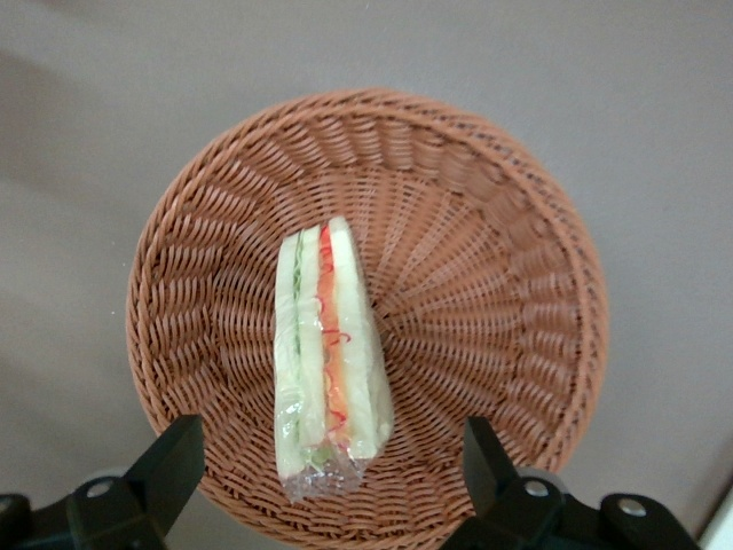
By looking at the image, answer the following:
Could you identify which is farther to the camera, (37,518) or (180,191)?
(180,191)

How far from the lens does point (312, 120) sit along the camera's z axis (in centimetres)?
25.3

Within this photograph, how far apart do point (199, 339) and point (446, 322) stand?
0.173 meters

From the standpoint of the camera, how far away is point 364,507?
1.003 feet

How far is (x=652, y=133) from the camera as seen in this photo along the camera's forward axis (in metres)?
0.294

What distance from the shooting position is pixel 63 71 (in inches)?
12.31

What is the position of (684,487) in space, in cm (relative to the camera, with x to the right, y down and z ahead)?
(23.1, 15.2, 32.5)

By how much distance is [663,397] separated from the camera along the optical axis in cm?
31.7

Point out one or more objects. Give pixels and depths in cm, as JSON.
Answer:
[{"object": "basket", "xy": [493, 228], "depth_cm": 29.4}]

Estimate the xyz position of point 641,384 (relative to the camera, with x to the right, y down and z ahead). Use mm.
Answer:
(196, 74, 317)

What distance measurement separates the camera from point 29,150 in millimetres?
322

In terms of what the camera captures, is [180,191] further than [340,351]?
Yes

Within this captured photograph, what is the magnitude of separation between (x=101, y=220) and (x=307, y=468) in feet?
0.811

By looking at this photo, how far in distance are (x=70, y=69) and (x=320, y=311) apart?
257 millimetres

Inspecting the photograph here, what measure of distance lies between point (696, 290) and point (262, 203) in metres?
0.306

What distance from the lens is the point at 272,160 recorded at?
10.85 inches

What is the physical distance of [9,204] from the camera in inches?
12.91

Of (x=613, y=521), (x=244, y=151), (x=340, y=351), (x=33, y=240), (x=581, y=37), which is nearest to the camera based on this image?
(x=613, y=521)
